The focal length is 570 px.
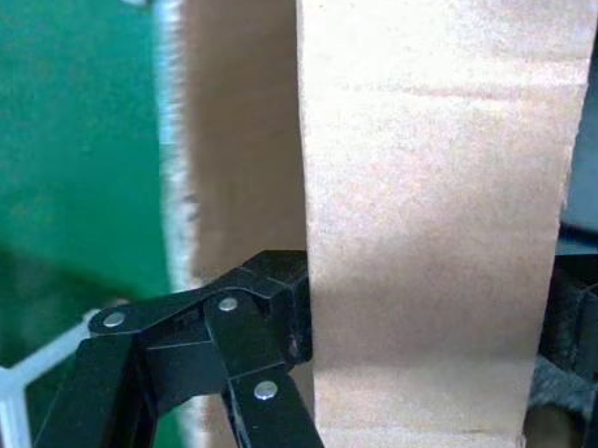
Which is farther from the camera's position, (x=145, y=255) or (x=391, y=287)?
(x=145, y=255)

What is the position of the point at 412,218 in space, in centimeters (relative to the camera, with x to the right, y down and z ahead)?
(2.5, -0.1, 12.3)

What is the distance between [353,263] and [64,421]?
0.064m

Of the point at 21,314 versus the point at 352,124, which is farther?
the point at 21,314

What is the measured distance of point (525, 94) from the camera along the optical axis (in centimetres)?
10.8

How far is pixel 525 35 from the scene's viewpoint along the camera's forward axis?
4.10 inches

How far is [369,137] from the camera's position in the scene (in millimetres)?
117

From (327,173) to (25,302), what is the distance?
1672mm

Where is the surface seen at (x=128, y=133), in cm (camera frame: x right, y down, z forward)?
(-34.0, -18.4, 120.1)

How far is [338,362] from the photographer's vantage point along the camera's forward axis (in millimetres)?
141

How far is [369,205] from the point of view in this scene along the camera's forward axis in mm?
123

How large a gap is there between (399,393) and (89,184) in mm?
1270

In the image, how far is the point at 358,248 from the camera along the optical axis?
128 millimetres

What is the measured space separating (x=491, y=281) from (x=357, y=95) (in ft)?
0.172

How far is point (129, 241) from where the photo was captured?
1.336 m

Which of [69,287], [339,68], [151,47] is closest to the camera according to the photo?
[339,68]

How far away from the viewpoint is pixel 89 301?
149.4 centimetres

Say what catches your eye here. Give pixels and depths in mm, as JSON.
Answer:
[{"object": "small box", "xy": [430, 179], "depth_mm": 119}]
